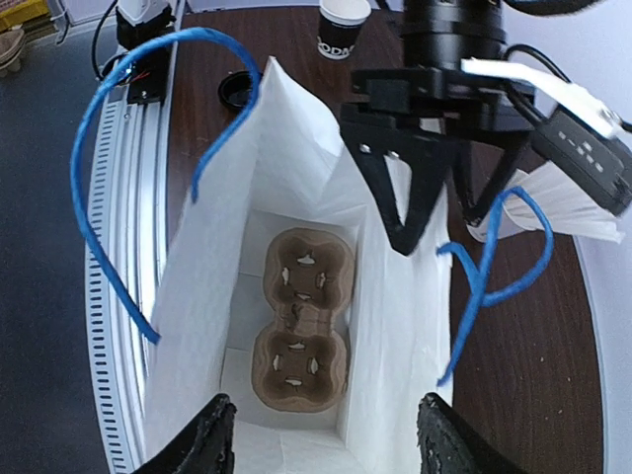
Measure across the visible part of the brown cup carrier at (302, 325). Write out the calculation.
Real size ≈ 21.6 cm
Edges: (296, 411), (309, 229)
Apparent size = √((309 - 296)² + (411 - 229)²) = 182 px
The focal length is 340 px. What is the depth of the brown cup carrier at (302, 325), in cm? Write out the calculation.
Distance = focal length · real size / apparent size = 340 · 21.6 / 182 = 40.4 cm
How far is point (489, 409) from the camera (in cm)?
40.9
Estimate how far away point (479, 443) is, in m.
0.061
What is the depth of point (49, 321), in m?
0.353
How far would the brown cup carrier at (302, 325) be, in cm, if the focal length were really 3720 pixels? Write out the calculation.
Distance = focal length · real size / apparent size = 3720 · 21.6 / 182 = 441.5 cm
